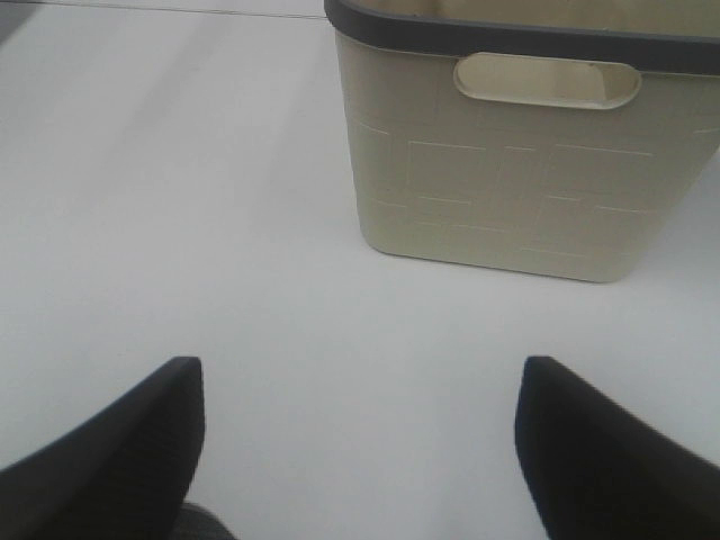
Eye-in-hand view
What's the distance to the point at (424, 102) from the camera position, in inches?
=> Roughly 12.5 in
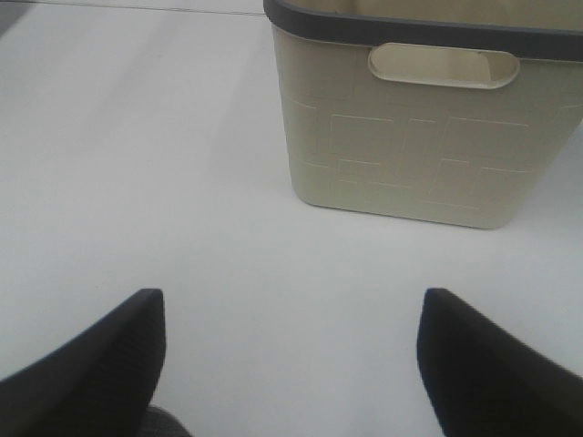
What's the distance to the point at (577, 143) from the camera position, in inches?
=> Roughly 20.2 in
